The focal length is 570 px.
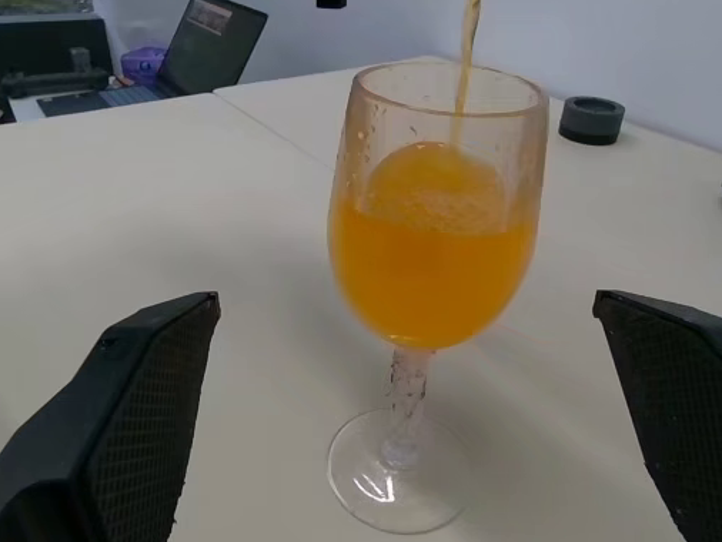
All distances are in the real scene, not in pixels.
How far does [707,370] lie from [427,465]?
0.200 metres

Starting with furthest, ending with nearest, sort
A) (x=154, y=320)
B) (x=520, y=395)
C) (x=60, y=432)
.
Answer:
(x=520, y=395), (x=154, y=320), (x=60, y=432)

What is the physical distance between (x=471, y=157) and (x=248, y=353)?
0.640 feet

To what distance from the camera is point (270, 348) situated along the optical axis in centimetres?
31.9

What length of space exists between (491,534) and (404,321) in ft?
0.356

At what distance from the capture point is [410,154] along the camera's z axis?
16.4 cm

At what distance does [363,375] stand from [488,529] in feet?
0.329

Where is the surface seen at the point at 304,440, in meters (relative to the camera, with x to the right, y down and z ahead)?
(-0.026, 0.080, 0.268)

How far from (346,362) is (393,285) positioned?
0.454ft

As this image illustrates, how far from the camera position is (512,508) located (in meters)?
0.243

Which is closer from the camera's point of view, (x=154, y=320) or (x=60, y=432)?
(x=60, y=432)

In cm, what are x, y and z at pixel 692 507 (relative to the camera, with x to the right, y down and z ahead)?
(4.5, 3.2, 7.6)

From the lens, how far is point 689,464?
7.7 centimetres

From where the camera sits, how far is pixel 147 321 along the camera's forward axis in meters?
0.081

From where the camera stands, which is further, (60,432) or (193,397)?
(193,397)

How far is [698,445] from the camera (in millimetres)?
75

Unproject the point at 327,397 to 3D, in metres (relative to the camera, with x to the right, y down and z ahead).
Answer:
(-0.017, 0.065, 0.290)

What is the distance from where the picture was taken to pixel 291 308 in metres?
0.349

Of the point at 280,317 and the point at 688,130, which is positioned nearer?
the point at 280,317

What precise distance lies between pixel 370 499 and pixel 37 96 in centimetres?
104.0

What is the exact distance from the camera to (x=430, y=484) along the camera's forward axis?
251 millimetres

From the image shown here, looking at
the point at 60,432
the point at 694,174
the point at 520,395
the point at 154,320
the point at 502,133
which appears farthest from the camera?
the point at 694,174

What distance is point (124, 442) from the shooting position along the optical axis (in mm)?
65
